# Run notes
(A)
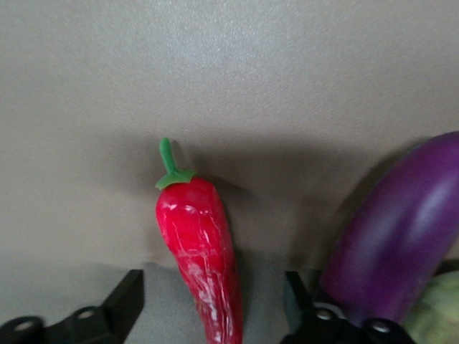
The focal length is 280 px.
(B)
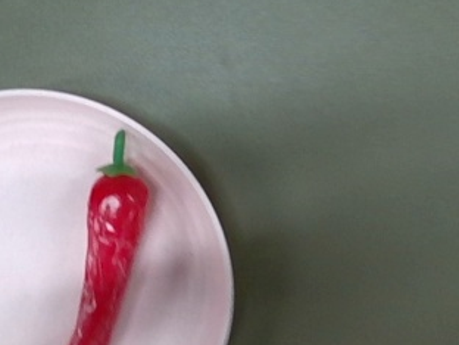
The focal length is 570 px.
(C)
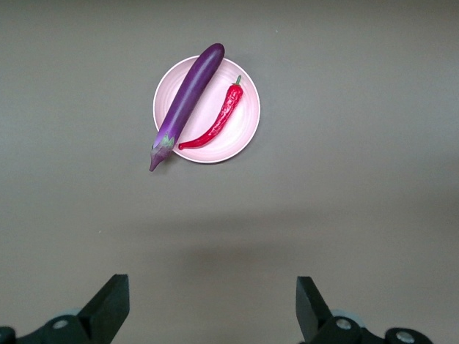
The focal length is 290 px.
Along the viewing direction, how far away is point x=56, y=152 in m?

0.554 metres

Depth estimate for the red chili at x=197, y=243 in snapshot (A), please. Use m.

0.126 metres

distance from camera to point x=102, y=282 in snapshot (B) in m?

0.283 metres

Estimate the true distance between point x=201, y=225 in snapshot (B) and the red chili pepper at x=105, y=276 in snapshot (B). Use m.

0.054 metres

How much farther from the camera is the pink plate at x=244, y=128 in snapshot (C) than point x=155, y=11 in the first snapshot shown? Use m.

0.417 metres

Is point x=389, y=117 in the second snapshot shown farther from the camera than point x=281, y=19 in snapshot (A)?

yes

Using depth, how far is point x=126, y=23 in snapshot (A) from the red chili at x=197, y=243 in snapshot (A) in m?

0.104 metres

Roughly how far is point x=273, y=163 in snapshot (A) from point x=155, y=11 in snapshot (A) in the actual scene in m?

0.088 metres

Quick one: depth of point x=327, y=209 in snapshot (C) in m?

0.558 metres

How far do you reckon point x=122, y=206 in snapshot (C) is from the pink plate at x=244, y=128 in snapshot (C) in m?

0.284 metres

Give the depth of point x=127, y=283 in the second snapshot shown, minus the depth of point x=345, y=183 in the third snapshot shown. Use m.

-0.263 metres

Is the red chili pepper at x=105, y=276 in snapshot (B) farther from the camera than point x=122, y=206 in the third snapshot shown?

no

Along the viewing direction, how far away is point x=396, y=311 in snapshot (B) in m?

0.309 metres

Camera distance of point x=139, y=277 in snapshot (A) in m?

0.147 metres

